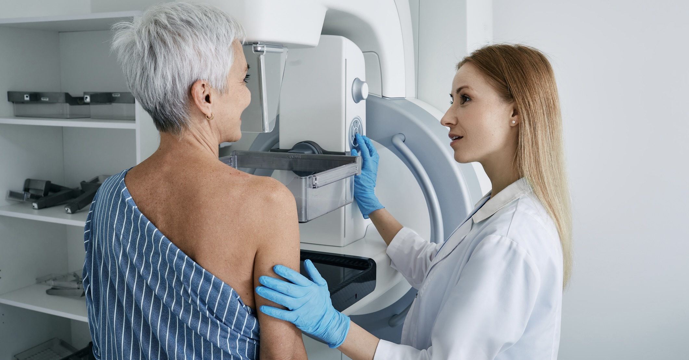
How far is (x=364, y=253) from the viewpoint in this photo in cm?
146

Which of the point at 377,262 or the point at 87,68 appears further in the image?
the point at 87,68

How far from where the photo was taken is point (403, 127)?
1609 mm

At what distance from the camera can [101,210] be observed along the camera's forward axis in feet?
3.16

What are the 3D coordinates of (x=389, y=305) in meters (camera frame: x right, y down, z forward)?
(0.15, 0.43, 1.63)

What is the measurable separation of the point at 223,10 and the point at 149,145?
105 centimetres

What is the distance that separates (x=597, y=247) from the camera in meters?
1.89

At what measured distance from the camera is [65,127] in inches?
99.0

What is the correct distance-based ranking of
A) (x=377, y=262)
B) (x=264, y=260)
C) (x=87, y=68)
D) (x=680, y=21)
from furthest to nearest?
(x=87, y=68) → (x=680, y=21) → (x=377, y=262) → (x=264, y=260)

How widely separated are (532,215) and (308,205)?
0.51 metres

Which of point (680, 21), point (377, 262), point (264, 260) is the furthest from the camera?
point (680, 21)

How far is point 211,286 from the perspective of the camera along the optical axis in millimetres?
818

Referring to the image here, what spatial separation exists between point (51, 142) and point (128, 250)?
6.49ft

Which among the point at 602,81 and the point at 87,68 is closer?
the point at 602,81

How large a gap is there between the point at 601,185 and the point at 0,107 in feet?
8.73

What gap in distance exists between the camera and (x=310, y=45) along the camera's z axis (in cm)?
122

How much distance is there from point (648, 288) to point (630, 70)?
0.83 m

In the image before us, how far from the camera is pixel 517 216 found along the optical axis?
1.01 metres

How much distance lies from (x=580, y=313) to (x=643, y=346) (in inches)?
9.4

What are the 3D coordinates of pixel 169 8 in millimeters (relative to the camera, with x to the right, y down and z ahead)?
(-328, -321, 892)

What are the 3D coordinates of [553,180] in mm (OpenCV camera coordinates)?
(479, 0, 1092)

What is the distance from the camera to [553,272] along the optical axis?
979mm

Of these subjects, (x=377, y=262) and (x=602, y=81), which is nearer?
(x=377, y=262)
